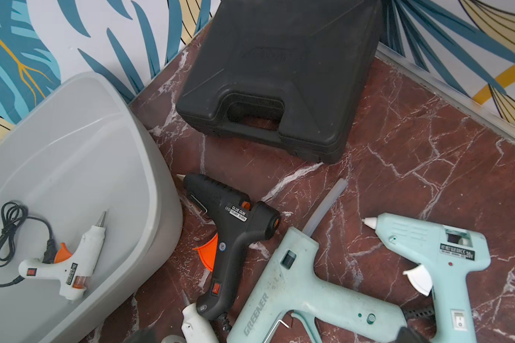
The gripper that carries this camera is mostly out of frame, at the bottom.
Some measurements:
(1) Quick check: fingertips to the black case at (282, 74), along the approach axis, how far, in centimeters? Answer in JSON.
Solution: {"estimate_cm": 27.0}
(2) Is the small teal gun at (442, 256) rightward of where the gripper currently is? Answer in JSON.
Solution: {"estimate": true}
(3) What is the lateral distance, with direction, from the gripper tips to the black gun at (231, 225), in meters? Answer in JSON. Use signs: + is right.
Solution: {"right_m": -0.054}
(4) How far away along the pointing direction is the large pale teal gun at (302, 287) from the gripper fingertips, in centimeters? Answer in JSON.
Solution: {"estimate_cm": 13.7}
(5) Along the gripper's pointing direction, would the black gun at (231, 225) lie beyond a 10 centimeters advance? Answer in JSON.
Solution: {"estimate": true}
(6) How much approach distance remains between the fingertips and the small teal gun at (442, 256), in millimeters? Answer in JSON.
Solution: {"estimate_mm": 131}
